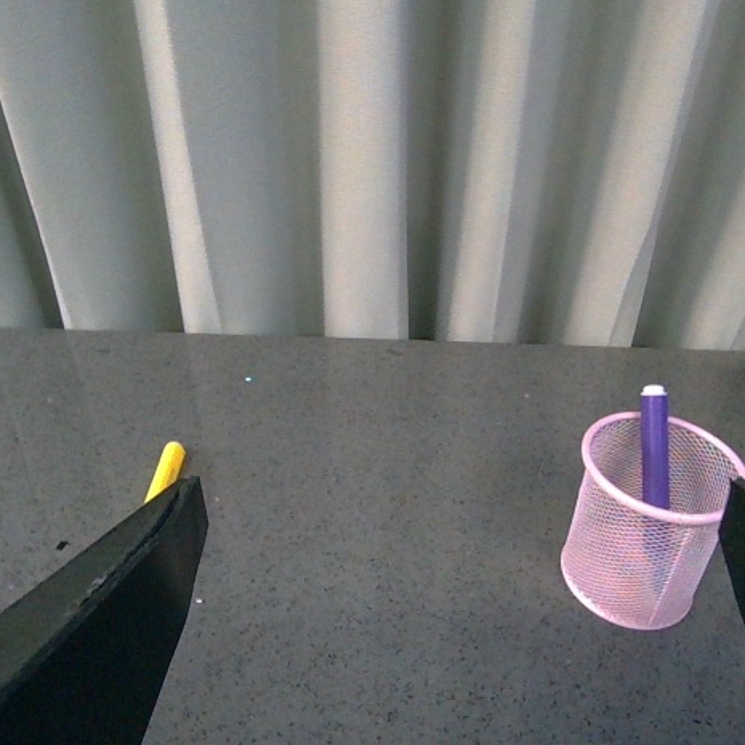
Can you tell me the distance from the gripper's fingers to the purple pen near (652,396)?
Answer: 30.1cm
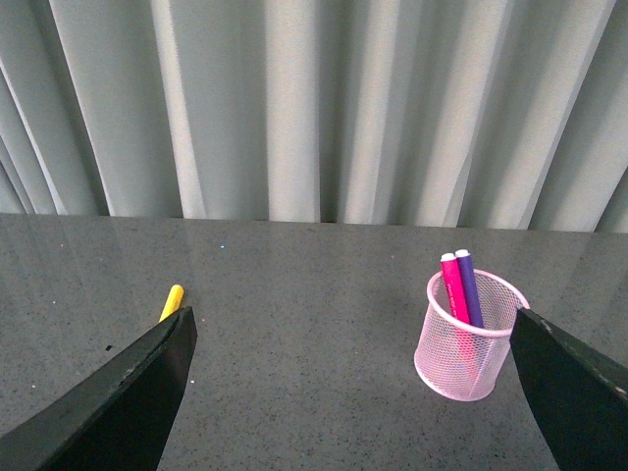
Can you tell me the distance from the gripper's fingers to the purple pen near (465,264)?
Answer: 26.6cm
